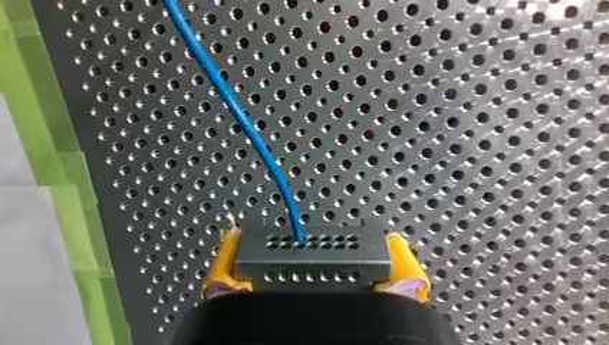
I'd like the distance from the camera to point (266,138). No need to be exact.
13 inches
Measure point (391,167) to point (444,117), straight line. No need to be exact.
2 inches
How far is point (444,117) from me, looking through this camera? No need to be exact.
12 inches
nearer the camera? point (591,38) or point (50,95)
point (591,38)
